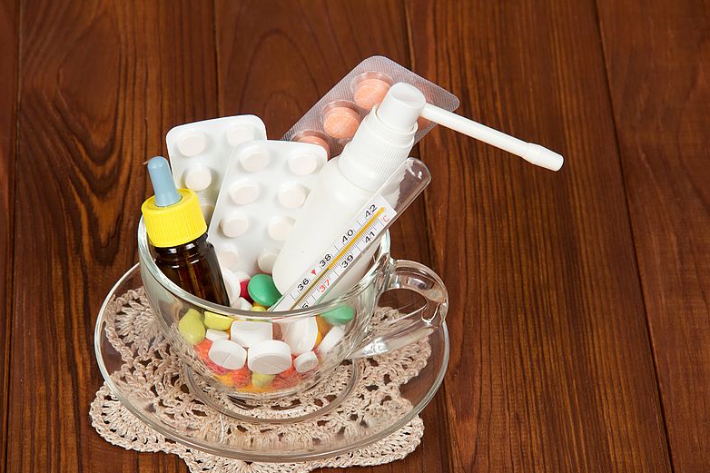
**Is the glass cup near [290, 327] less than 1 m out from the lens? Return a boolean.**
true

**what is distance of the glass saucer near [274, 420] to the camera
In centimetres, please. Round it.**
63 cm

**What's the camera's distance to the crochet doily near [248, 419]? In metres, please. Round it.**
0.63 m

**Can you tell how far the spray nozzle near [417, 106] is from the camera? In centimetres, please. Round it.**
56 cm

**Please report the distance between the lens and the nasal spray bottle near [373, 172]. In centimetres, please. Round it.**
57 cm

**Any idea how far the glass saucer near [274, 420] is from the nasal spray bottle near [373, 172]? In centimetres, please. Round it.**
12 cm

